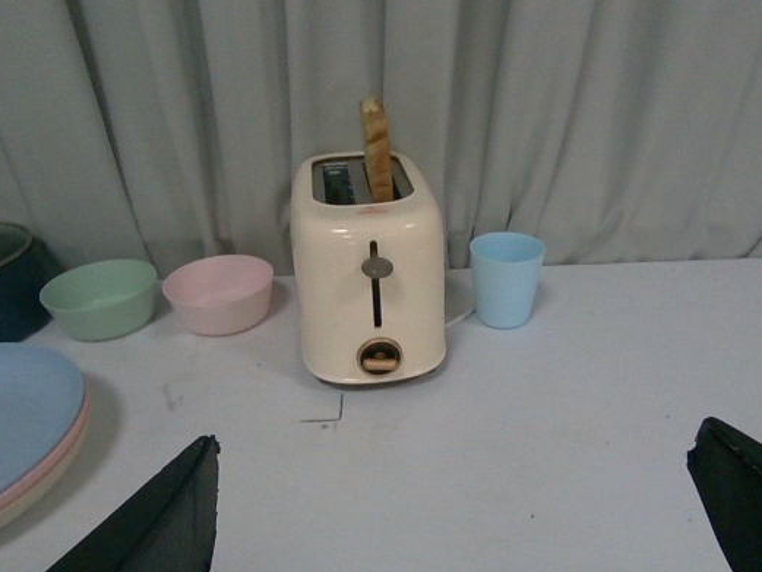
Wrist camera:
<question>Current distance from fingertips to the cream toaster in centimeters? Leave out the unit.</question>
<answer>36.8</answer>
